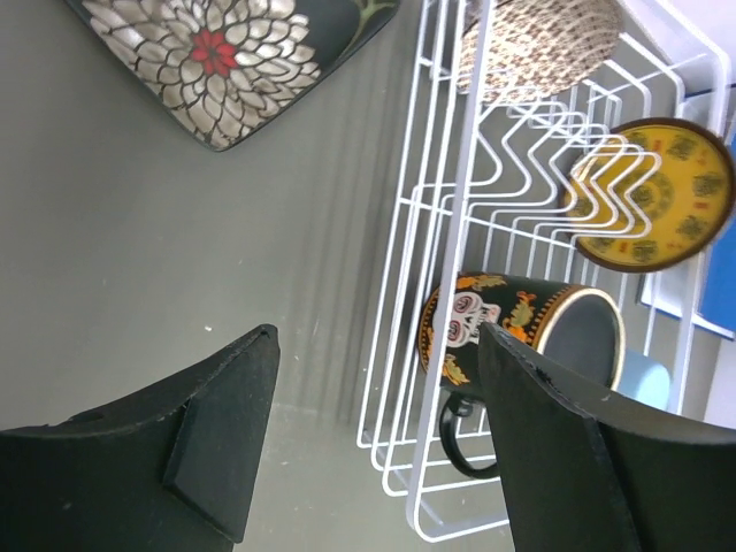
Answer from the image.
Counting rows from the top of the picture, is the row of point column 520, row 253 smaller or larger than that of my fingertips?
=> The row number is smaller for point column 520, row 253.
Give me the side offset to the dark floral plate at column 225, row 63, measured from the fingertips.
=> 9.6cm to the left.
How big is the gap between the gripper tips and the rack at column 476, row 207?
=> The rack at column 476, row 207 is 29.0cm away.
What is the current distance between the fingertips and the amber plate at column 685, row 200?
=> Estimated at 39.7cm.
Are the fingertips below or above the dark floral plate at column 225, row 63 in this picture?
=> In the picture, the fingertips are below the dark floral plate at column 225, row 63.
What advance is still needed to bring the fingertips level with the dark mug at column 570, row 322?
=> I'd say 8.2cm.
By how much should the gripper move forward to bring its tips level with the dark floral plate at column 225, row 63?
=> Looks like 20.2cm.
